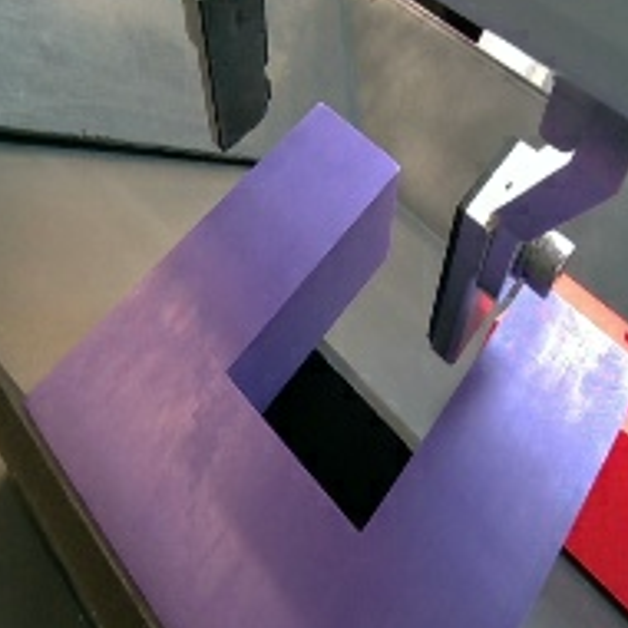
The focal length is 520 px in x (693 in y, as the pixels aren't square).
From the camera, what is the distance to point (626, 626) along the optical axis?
8.88 inches

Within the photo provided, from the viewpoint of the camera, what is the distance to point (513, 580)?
96 mm

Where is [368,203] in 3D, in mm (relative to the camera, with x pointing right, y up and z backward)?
(14, 22, -135)

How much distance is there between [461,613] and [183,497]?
55mm

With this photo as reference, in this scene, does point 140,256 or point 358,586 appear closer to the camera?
point 358,586

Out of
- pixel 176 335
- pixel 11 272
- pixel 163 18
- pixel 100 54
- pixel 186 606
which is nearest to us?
pixel 186 606

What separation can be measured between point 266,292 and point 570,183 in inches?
2.63

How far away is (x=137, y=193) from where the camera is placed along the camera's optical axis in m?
0.287

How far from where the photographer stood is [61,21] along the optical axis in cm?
28.5

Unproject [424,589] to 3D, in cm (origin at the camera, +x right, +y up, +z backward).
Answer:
(2.1, -3.8, -9.5)

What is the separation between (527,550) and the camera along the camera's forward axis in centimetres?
9.8

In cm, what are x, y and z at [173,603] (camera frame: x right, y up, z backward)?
(-2.6, -4.0, -9.4)

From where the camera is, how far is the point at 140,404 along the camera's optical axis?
111mm

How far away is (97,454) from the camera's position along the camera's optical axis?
107mm

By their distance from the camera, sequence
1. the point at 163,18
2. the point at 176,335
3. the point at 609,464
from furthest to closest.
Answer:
the point at 163,18 → the point at 609,464 → the point at 176,335

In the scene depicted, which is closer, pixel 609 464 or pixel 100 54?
pixel 609 464

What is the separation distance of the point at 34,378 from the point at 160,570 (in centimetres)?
9.1

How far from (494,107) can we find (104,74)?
1.280 ft

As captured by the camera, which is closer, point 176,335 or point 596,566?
point 176,335

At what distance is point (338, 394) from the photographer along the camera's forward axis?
5.86 inches

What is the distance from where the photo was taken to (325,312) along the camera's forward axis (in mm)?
145

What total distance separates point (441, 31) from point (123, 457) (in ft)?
1.795
